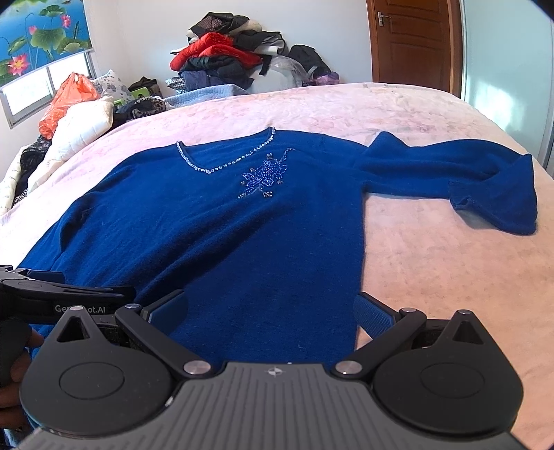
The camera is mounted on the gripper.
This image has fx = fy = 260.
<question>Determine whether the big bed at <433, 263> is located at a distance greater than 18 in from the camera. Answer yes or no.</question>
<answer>No.</answer>
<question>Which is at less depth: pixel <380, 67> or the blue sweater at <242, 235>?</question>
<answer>The blue sweater at <242, 235>.</answer>
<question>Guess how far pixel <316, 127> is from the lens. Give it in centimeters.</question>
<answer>About 44.5 cm.</answer>
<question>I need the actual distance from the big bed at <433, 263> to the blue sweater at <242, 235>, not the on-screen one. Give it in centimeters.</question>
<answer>About 17.6 cm.</answer>
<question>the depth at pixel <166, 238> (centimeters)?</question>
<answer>About 24.6 cm.</answer>
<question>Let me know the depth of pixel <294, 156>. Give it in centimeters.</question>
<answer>About 35.2 cm.</answer>
